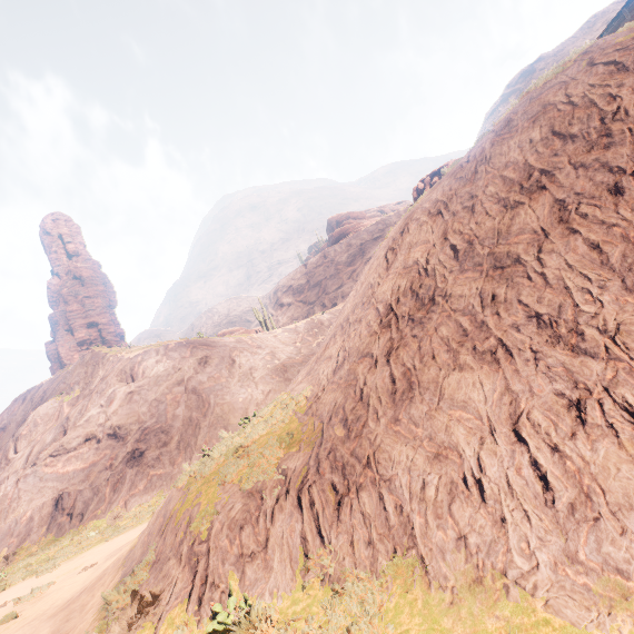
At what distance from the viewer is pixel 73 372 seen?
1307 inches

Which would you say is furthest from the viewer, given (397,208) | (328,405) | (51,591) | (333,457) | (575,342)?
(397,208)

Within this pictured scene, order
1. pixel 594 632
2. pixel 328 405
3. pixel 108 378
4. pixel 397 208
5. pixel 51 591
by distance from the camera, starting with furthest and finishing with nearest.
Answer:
pixel 397 208 → pixel 108 378 → pixel 51 591 → pixel 328 405 → pixel 594 632

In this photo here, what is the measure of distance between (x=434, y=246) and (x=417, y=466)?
599 centimetres

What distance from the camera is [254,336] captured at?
34.7m

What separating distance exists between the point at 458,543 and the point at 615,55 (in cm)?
995

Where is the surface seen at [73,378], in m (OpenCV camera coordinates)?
(-21.59, 5.56, 32.56)

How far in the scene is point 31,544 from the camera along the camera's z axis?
62.9ft

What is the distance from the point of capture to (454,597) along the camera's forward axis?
14.6 feet

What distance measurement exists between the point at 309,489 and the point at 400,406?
8.06 feet

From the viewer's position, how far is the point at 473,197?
30.3 feet

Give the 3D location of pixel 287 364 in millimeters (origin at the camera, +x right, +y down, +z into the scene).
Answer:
(-2257, 3752, 27995)

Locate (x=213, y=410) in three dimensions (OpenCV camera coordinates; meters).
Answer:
(-6.71, 6.14, 23.30)

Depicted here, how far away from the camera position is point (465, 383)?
633 cm

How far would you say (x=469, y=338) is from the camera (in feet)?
22.4

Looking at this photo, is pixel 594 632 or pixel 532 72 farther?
pixel 532 72

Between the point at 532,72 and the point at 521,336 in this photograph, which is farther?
the point at 532,72

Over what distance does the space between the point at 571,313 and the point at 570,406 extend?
1623 millimetres

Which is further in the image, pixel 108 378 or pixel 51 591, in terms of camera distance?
pixel 108 378

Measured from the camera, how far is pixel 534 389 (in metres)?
5.36

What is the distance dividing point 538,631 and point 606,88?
9.33 m

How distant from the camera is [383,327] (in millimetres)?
9281

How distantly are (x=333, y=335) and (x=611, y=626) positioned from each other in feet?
35.5
